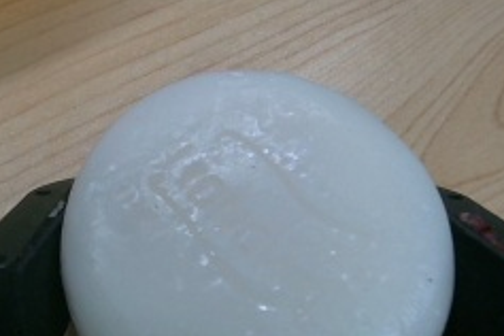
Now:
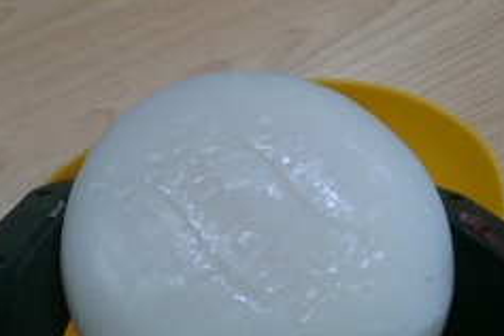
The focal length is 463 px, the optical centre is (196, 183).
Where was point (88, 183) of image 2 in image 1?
moved
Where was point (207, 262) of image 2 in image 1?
moved
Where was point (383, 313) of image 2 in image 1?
moved
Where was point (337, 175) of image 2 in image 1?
moved
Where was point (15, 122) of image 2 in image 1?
out of view
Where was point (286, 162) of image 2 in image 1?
moved
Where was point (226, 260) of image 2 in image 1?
moved
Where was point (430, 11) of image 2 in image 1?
out of view
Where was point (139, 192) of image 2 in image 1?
moved
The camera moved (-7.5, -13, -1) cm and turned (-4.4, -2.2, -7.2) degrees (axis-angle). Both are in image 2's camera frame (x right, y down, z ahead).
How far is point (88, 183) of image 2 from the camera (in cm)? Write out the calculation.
In image 1: it moved, so can't triangulate
Estimated depth ≈ 7.7 cm
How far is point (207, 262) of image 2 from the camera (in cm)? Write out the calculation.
In image 1: it moved, so can't triangulate
Estimated depth ≈ 6.9 cm
